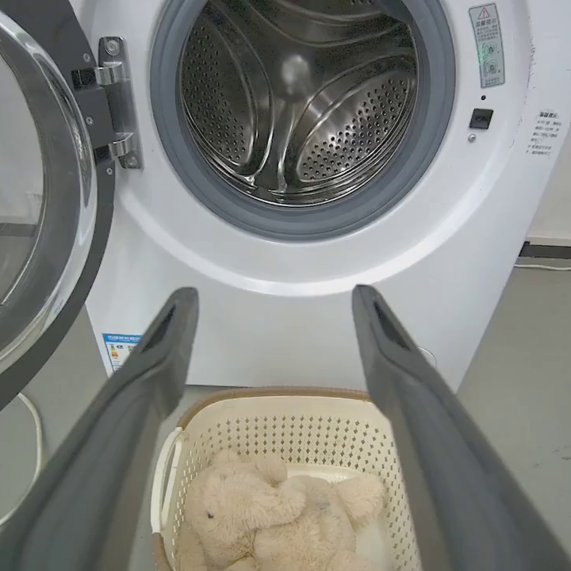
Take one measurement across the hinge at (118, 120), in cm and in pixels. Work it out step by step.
True size ≈ 13.9 cm
Opposite edges: (107, 37), (125, 167)
Apparent size = √((125 − 107)² + (167 − 37)²) = 131 px
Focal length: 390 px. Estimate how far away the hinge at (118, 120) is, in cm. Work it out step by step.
Depth = focal length × true size ÷ apparent size = 390 × 13.9 ÷ 131 = 41.4 cm
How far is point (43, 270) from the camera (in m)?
0.337
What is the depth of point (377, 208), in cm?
49.9
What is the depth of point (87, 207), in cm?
31.3
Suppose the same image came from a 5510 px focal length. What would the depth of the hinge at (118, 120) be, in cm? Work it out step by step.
Depth = focal length × true size ÷ apparent size = 5510 × 13.9 ÷ 131 = 584.6 cm
